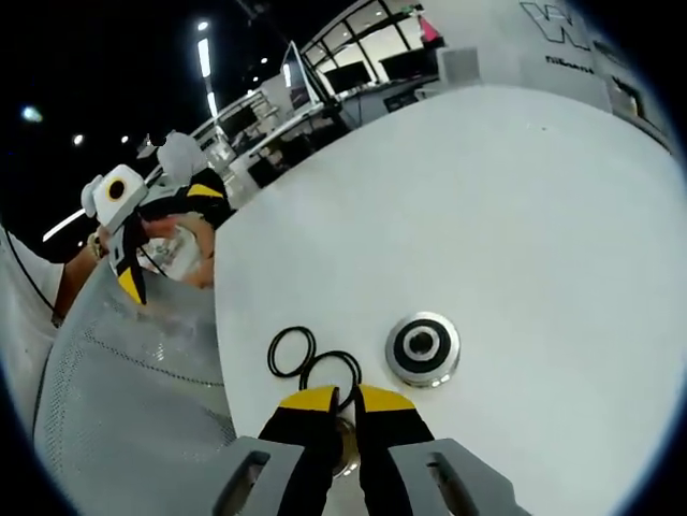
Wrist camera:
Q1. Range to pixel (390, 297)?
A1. 16cm

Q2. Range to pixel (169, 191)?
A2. 20cm

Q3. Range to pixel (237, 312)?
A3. 24cm

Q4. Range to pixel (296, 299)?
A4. 21cm

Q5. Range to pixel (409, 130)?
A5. 40cm

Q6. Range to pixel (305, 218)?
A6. 31cm

